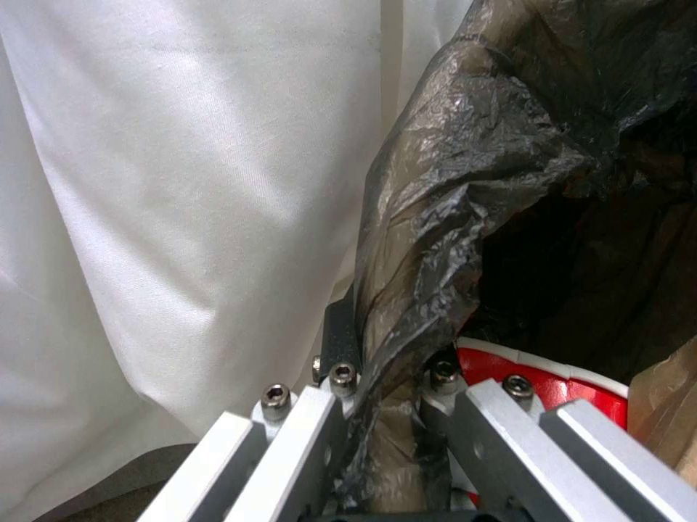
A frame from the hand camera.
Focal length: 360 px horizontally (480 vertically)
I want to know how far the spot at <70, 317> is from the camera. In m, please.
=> 0.184 m.
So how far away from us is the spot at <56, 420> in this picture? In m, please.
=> I'd say 0.205 m.
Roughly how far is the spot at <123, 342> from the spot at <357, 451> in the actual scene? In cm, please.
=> It's about 11.3 cm.
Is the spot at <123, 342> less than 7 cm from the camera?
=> no
